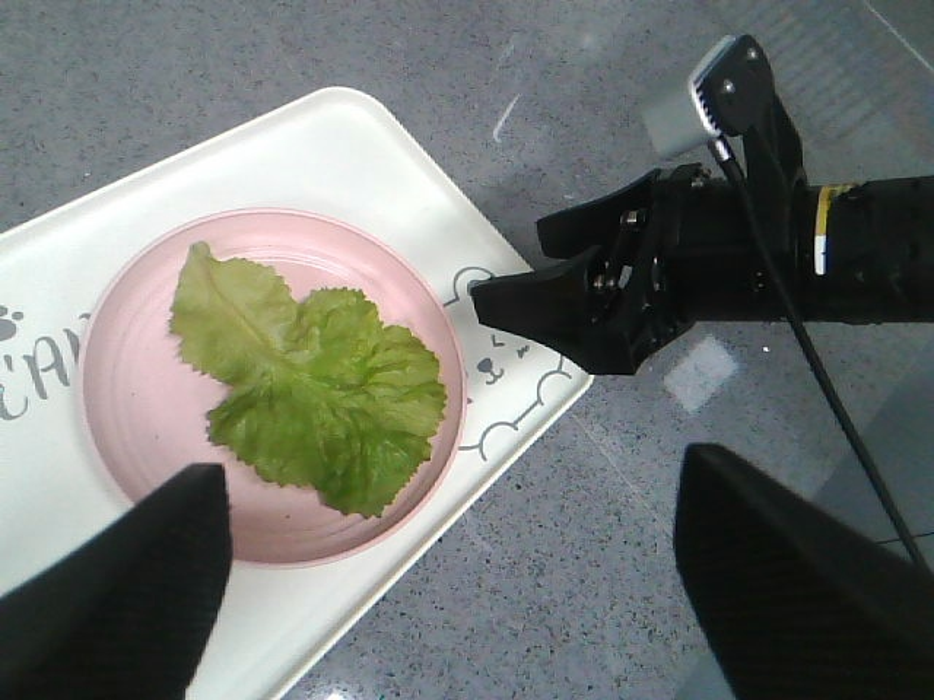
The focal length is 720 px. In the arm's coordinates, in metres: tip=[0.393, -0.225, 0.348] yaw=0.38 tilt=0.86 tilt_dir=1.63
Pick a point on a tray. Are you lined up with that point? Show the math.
Tray: pixel (329, 153)
Spot straight below the gripper: (245, 593)
Error right in the image ≈ 0.021 m
Error up in the image ≈ 0.265 m
Image right, in the arm's axes = (cos(yaw), sin(yaw)) = (cos(0.38), sin(0.38)) = (0.929, 0.371)
Image up, in the arm's axes = (-sin(yaw), cos(yaw)) = (-0.371, 0.929)
Move = error right · image right + error up · image up = 0.021 · (0.929, 0.371) + 0.265 · (-0.371, 0.929) = (-0.079, 0.254) m
Goal = tip + move = (0.393, -0.225) + (-0.079, 0.254) = (0.314, 0.029) m
Distance to move = √((-0.079)² + 0.254²) = 0.266 m
Lined up (within 0.02 m)? 0.266 ≥ 0.02, so no
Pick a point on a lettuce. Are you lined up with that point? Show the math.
Lettuce: pixel (332, 409)
Spot straight below the gripper: (245, 593)
Error right in the image ≈ 0.032 m
Error up in the image ≈ 0.090 m
Image right, in the arm's axes = (cos(yaw), sin(yaw)) = (cos(0.38), sin(0.38)) = (0.929, 0.371)
Image up, in the arm's axes = (-sin(yaw), cos(yaw)) = (-0.371, 0.929)
Move = error right · image right + error up · image up = 0.032 · (0.929, 0.371) + 0.090 · (-0.371, 0.929) = (-0.004, 0.095) m
Goal = tip + move = (0.393, -0.225) + (-0.004, 0.095) = (0.389, -0.130) m
Distance to move = √((-0.004)² + 0.095²) = 0.095 m
Lined up (within 0.02 m)? 0.095 ≥ 0.02, so no
